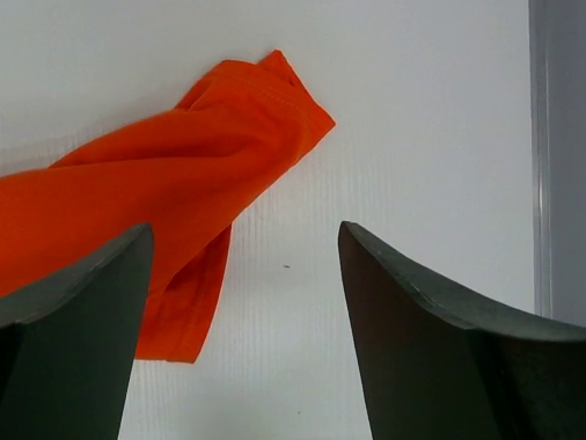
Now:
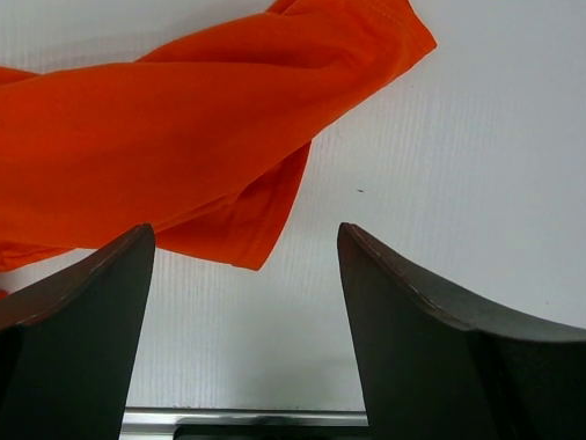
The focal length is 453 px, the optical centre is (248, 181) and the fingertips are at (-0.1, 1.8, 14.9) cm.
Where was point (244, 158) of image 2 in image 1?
[167, 249]
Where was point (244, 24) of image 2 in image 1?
[154, 122]
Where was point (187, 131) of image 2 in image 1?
[107, 229]
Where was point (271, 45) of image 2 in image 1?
[181, 139]
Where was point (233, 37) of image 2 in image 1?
[145, 135]
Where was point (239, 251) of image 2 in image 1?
[172, 346]
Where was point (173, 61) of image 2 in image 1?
[88, 163]
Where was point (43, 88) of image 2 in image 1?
out of view
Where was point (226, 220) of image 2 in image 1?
[155, 315]
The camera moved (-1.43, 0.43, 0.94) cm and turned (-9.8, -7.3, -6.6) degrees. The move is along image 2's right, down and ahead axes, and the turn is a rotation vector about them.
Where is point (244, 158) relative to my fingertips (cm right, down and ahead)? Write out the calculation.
Match in image 1: (167, 249)
Lens distortion: small
With the camera's turn undone = (167, 249) rotated by (9.8, 7.3, 6.6) degrees = (223, 164)
Parallax in x = 223 − 244 = -21 px
Pixels from centre = 223 − 248 = -25 px
Depth = (focal length × move right − pixels from centre × move ahead) ÷ parallax = (453 × (-1.43) − (-25) × 0.94) ÷ (-21) = (-647.79 − (-23.5)) ÷ (-21) = -624.29 ÷ (-21) = 29.7 cm
Right of the camera = (x − centre x) × depth ÷ focal length = (244 − 248) × 29.7 ÷ 453 = -0.3 cm
Down from the camera = (y − centre y) × depth ÷ focal length = (158 − 181) × 29.7 ÷ 453 = -1.5 cm
Offset = (right, down, depth) − fingertips = (-0.3, -1.5, 29.7) − (-0.1, 1.8, 14.9) = (-0.2, -3.3, 14.8) cm
Between the fingers? no
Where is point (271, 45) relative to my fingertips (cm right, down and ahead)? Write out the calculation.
Match in image 1: (181, 139)
Lens distortion: small
With the camera's turn undone = (181, 139) rotated by (9.8, 7.3, 6.6) degrees = (248, 55)
Parallax in x = 248 − 271 = -23 px
Pixels from centre = 248 − 248 = 0 px
Depth = (focal length × move right − pixels from centre × move ahead) ÷ parallax = (453 × (-1.43) − 0 × 0.94) ÷ (-23) = (-647.79 − 0) ÷ (-23) = -647.79 ÷ (-23) = 28.2 cm
Right of the camera = (x − centre x) × depth ÷ focal length = (271 − 248) × 28.2 ÷ 453 = 1.4 cm
Down from the camera = (y − centre y) × depth ÷ focal length = (45 − 181) × 28.2 ÷ 453 = -8.5 cm
Offset = (right, down, depth) − fingertips = (1.4, -8.5, 28.2) − (-0.1, 1.8, 14.9) = (1.5, -10.3, 13.3) cm
Between the fingers? no
